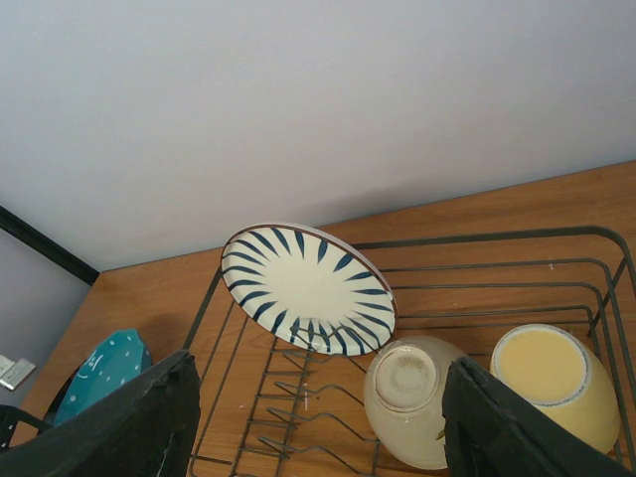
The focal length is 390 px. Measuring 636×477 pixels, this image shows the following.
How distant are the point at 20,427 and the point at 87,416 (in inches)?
33.11

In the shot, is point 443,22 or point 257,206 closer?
point 443,22

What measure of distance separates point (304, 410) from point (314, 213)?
0.977 ft

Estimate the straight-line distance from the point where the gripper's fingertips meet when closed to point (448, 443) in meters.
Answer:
0.03

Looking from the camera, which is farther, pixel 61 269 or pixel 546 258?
pixel 61 269

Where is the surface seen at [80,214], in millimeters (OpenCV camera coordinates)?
(-460, -44, 749)

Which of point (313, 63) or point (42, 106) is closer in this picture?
point (313, 63)

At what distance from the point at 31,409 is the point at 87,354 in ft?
0.43

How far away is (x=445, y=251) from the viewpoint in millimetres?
491

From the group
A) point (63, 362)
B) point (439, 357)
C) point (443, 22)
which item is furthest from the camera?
point (63, 362)

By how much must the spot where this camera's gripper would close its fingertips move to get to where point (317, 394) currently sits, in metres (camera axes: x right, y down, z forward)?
(-0.002, 0.151, 0.357)

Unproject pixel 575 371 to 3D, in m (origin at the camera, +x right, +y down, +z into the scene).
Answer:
(0.160, 0.083, 0.238)

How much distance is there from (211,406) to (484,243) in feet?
1.34

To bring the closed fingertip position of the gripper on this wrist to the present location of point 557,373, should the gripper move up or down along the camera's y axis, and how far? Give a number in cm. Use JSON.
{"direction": "down", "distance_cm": 5.3}

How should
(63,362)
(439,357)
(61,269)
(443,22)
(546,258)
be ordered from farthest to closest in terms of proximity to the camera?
(61,269)
(63,362)
(546,258)
(443,22)
(439,357)

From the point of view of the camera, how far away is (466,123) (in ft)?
1.50

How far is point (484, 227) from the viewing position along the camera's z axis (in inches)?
19.18

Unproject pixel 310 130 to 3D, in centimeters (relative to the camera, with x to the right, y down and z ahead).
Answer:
(-0.9, -13.7, 50.2)

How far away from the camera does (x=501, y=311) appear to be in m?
0.41

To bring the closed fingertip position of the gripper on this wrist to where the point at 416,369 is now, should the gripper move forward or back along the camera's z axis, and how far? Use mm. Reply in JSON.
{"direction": "forward", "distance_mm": 237}

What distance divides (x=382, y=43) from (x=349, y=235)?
0.28 metres

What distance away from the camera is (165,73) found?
47.3 cm

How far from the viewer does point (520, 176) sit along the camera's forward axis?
500mm

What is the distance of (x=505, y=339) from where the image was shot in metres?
0.27

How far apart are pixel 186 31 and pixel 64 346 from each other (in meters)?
0.68

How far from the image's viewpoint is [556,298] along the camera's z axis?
1.280 feet

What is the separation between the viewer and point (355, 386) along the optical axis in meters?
0.44
